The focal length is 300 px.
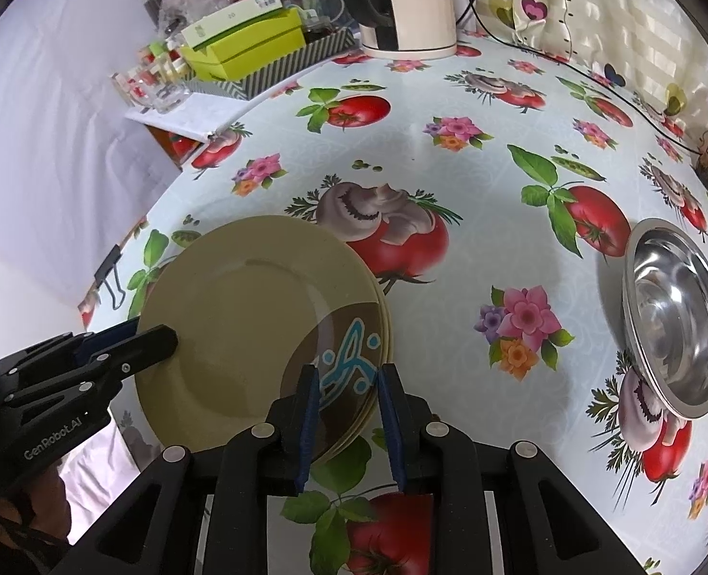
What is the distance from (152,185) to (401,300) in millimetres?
1087

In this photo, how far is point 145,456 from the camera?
0.489 feet

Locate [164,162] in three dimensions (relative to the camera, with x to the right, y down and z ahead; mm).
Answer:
(-676, -457, 836)

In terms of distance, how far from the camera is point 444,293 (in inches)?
6.45

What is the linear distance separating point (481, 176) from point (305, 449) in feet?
0.688

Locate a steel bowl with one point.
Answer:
(677,316)

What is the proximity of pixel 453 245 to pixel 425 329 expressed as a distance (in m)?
0.057

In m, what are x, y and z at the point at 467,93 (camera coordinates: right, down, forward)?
(0.123, -0.209, 0.252)

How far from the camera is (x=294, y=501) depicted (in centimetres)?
12.7

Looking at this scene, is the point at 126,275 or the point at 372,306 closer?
the point at 372,306

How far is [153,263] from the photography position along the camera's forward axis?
230mm

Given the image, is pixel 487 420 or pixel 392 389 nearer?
pixel 392 389

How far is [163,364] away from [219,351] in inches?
1.55

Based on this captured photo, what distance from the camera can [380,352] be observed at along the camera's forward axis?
0.122 m

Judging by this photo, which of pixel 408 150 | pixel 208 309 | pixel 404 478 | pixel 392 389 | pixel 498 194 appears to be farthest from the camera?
pixel 408 150

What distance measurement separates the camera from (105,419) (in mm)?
83

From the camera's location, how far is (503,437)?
12.3 centimetres

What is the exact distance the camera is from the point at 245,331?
0.150m
